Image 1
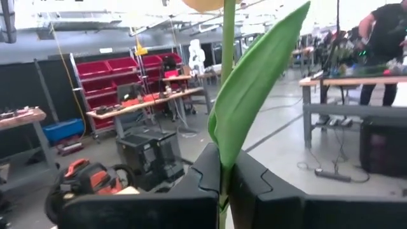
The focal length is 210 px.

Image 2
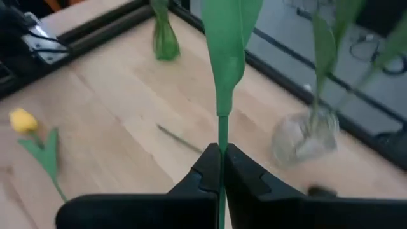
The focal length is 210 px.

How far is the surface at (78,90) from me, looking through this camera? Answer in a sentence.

The distance from the camera to the surface at (78,90) is 0.43m.

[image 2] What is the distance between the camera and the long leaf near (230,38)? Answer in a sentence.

From the lens, the long leaf near (230,38) is about 0.09m away.

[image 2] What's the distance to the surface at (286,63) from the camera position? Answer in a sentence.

The depth at the surface at (286,63) is 1.69m.

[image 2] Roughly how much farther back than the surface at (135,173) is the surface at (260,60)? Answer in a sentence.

With the surface at (135,173) set to zero depth, the surface at (260,60) sits at 0.12m.

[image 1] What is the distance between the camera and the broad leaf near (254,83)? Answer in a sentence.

The broad leaf near (254,83) has a depth from the camera of 0.07m.

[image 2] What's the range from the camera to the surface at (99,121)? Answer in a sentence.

Seen from the camera, the surface at (99,121) lies at a depth of 0.40m.

